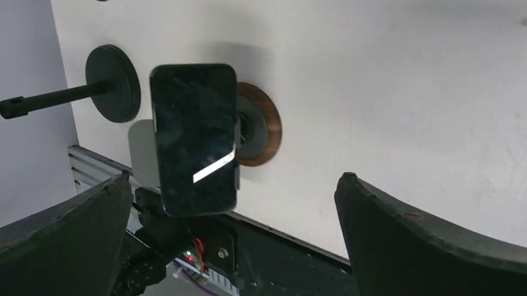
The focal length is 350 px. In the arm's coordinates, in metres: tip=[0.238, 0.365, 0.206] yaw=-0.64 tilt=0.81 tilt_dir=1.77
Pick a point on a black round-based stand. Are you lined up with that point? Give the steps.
Black round-based stand: at (109, 68)
Where the gripper would land if lowered vertically: (380, 92)
Gap right in the image ≈ -0.352 m
Gap up in the image ≈ -0.016 m (measured in the arm's xy plane; from this camera angle, the point appears above the landing spot)
Image right, in the arm's axes = (cos(yaw), sin(yaw)) = (cos(-0.64), sin(-0.64)) = (0.802, -0.597)
Image up, in the arm's axes = (-sin(yaw), cos(yaw)) = (0.597, 0.802)
Move = gap right × image right + gap up × image up = -0.352 × (0.802, -0.597) + (-0.016) × (0.597, 0.802) = (-0.292, 0.197) m
Target = tip + move = (0.238, 0.365) + (-0.292, 0.197) = (-0.054, 0.562) m
Distance to move = √((-0.292)² + 0.197²) = 0.352 m
Lined up (within 0.02 m)? 0.352 ≥ 0.02, so no
